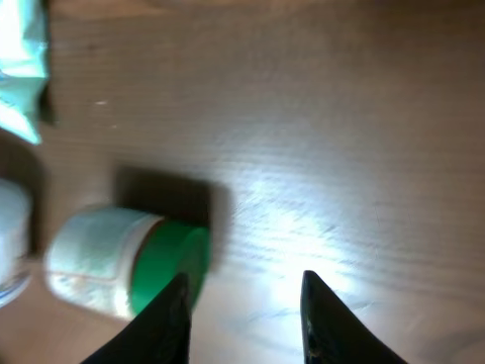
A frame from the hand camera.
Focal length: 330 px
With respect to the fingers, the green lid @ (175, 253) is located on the left.
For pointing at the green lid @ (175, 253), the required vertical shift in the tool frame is down.
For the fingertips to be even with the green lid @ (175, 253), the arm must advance 0.08 metres.
